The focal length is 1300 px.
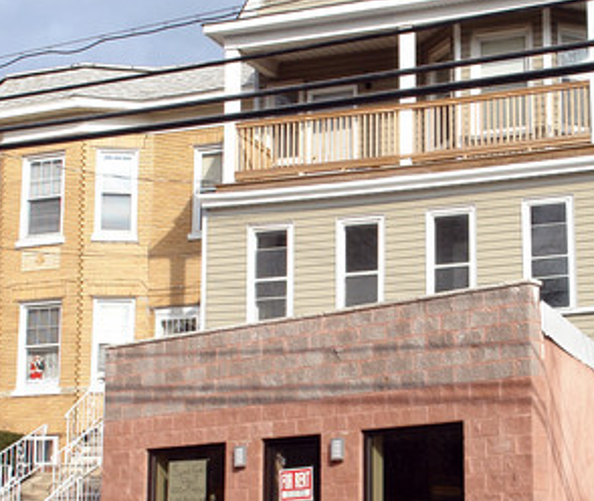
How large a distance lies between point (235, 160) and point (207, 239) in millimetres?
1471

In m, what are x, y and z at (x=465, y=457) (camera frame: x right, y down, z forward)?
(1.86, 2.29, 14.26)

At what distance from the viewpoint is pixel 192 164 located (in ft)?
88.0

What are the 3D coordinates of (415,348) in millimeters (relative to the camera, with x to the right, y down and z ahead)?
(1364, 1133, 14968)

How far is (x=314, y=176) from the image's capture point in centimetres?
2243

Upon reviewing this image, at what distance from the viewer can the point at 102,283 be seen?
2649 cm

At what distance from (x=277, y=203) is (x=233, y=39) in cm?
326

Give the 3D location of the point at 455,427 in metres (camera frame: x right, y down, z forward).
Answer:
(1.79, 2.00, 14.56)

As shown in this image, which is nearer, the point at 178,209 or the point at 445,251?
the point at 445,251

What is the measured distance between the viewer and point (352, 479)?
15157 mm

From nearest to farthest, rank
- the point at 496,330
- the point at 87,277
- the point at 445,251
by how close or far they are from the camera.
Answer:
the point at 496,330 < the point at 445,251 < the point at 87,277

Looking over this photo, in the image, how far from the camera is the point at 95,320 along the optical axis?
86.9 ft

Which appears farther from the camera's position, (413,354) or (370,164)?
(370,164)

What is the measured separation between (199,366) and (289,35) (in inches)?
325

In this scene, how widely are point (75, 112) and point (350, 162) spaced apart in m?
7.50

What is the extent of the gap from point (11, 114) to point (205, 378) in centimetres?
1232

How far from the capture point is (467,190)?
2102cm

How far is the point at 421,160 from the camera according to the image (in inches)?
850

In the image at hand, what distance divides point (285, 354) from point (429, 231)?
18.9 ft

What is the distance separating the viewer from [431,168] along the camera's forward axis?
2132 centimetres

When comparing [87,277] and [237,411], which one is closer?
[237,411]

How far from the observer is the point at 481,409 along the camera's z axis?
46.8 feet

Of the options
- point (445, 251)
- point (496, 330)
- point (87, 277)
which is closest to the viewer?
point (496, 330)
